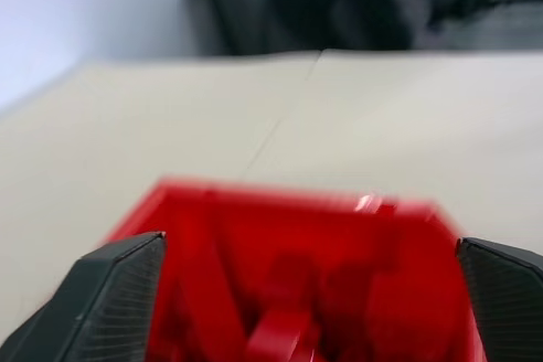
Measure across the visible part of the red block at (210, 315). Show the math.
Actual size ≈ 2.2 cm
Opposite edges: (190, 322), (235, 307)
Size in the image = √((235 − 190)² + (322 − 307)²) = 47 px
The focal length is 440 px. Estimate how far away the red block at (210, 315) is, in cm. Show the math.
Distance = focal length × actual size / size in the image = 440 × 2.2 / 47 = 20.6 cm
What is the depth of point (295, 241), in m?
0.210
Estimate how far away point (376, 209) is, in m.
0.190
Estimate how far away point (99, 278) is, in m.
0.072
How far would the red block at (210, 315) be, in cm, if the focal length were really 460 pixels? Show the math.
Distance = focal length × actual size / size in the image = 460 × 2.2 / 47 = 21.5 cm
